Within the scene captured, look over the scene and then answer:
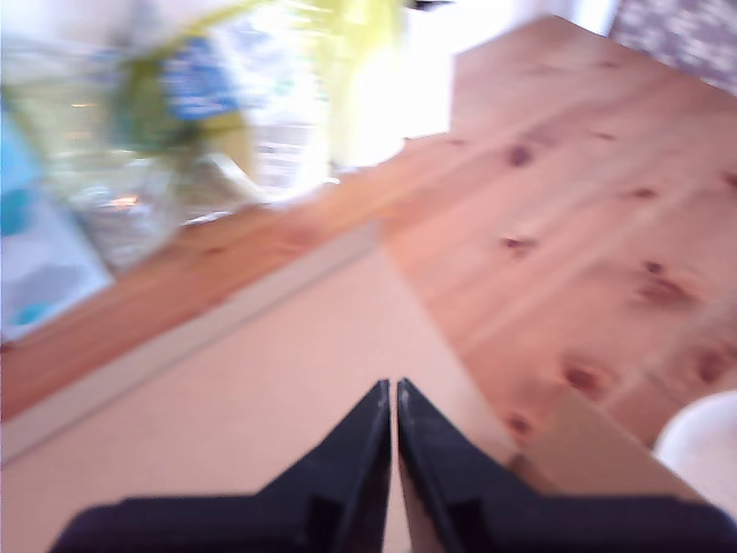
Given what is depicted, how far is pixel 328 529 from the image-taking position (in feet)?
0.212

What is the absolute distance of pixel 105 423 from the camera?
22.6 centimetres

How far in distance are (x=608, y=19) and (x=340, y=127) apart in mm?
444

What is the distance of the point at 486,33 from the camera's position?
0.748 metres

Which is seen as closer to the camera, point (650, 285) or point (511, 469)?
point (511, 469)

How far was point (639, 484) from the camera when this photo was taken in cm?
23.4

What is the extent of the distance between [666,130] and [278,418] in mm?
570

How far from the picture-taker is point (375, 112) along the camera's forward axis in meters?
0.569

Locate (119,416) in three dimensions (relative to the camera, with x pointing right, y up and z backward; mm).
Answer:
(-112, -58, -229)

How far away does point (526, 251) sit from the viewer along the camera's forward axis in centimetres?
49.2

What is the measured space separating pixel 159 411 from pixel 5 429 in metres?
0.059

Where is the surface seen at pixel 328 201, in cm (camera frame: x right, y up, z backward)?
(-5.0, 8.5, -54.2)

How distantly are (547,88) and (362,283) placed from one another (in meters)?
0.506

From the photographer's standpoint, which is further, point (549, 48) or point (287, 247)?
point (549, 48)

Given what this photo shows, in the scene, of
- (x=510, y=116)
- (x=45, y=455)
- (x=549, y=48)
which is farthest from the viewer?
(x=549, y=48)

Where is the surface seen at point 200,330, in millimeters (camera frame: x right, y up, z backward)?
(-83, -22, -246)

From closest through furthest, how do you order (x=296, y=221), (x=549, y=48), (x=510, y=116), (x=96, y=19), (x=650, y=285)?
(x=96, y=19) → (x=650, y=285) → (x=296, y=221) → (x=510, y=116) → (x=549, y=48)

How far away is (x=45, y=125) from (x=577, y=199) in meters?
0.487

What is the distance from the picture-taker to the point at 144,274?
1.587ft

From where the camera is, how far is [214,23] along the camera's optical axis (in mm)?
394

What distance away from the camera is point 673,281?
46.6cm

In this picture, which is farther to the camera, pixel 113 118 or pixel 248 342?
pixel 113 118

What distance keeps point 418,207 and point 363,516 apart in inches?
18.12
